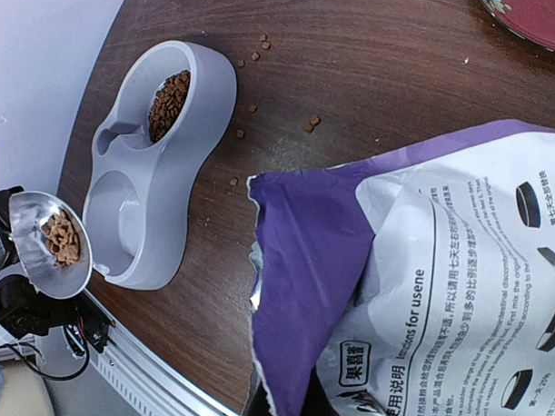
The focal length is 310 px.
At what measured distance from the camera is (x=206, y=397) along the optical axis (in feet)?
1.021

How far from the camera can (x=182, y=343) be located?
1.081 ft

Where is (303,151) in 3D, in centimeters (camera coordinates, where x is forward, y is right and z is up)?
(27.7, 2.4, 5.2)

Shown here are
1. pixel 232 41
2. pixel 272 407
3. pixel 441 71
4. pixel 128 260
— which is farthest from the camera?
pixel 128 260

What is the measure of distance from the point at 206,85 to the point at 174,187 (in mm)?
110

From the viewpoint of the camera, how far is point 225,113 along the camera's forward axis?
0.307m

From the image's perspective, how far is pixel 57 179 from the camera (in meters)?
0.489

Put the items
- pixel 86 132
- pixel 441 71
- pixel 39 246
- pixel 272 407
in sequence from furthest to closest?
pixel 86 132, pixel 441 71, pixel 39 246, pixel 272 407

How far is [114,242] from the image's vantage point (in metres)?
0.372

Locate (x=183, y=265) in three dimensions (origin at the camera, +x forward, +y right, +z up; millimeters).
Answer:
(331, -105, -65)

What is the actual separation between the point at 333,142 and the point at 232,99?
121mm

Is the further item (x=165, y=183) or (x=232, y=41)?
(x=232, y=41)

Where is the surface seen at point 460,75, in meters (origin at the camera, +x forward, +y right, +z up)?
(0.217, 0.157, 0.114)

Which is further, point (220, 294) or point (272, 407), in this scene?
point (220, 294)

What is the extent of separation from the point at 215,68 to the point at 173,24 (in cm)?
16.8

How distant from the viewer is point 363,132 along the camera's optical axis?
253 millimetres

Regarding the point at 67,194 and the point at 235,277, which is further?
the point at 67,194

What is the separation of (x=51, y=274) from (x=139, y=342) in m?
0.255

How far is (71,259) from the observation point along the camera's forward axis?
0.153 metres

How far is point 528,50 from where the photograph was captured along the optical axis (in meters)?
0.186

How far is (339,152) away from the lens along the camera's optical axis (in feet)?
0.860

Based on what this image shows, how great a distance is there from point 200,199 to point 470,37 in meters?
0.317

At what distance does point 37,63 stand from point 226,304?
534mm
